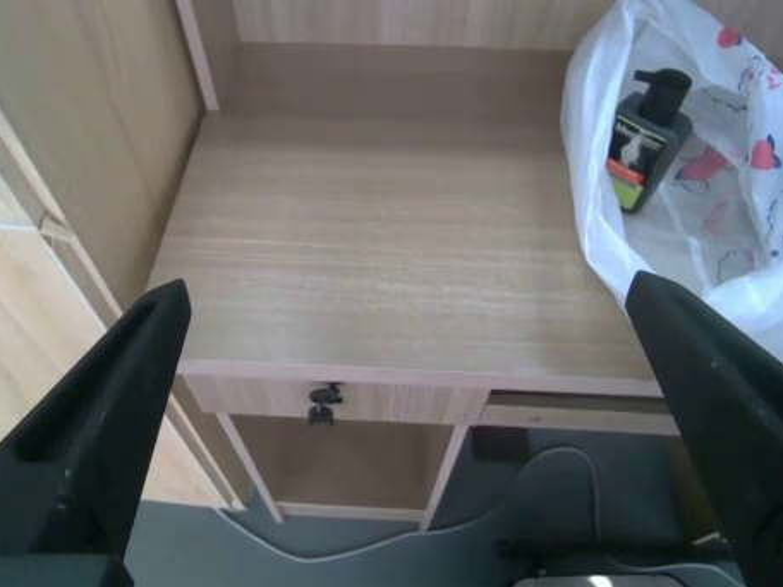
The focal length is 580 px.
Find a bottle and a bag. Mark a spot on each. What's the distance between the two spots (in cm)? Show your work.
Bottle: at (653, 127), depth ≈ 49.8 cm
Bag: at (728, 230), depth ≈ 54.3 cm
Gap in the image plane ≈ 12.8 cm
Depth gap = 54.3 - 49.8 = 4.5 cm
Distance = √(gap in the image plane² + depth gap²) = √(12.8² + 4.5²) = 13.6 cm
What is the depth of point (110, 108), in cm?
47.8
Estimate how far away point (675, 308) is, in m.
0.114
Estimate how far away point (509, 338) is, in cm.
49.0
